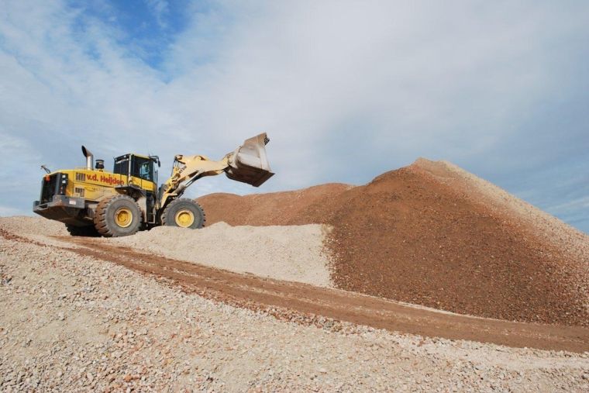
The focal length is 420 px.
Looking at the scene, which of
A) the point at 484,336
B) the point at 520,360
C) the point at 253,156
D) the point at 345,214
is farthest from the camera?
the point at 345,214

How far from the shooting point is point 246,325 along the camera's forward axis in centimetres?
646

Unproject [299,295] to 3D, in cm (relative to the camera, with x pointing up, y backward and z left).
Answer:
(-239, -1003, -12)

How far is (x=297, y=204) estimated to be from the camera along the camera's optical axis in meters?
24.3

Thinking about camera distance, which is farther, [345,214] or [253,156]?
[345,214]

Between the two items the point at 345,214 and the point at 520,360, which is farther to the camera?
the point at 345,214

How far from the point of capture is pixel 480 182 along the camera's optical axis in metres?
21.5

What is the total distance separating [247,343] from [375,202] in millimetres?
13072

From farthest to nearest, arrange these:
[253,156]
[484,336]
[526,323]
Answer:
[253,156] → [526,323] → [484,336]

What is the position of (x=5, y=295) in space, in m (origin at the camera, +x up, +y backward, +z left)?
(-1.35, -5.67, 3.93)

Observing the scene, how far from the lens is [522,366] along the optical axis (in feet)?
21.9

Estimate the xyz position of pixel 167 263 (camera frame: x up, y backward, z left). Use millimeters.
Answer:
(-1746, -10781, 3282)

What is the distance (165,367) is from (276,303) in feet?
12.4

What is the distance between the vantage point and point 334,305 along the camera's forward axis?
9.81 metres

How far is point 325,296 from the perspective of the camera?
1062 cm

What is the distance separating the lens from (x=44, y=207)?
1355cm

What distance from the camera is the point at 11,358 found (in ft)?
15.1

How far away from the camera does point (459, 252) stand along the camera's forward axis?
14281 millimetres

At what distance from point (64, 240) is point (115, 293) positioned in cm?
746

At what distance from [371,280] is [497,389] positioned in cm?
790

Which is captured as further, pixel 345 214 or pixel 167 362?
pixel 345 214

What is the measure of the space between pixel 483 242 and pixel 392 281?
13.0 ft

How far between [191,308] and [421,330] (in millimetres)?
4756
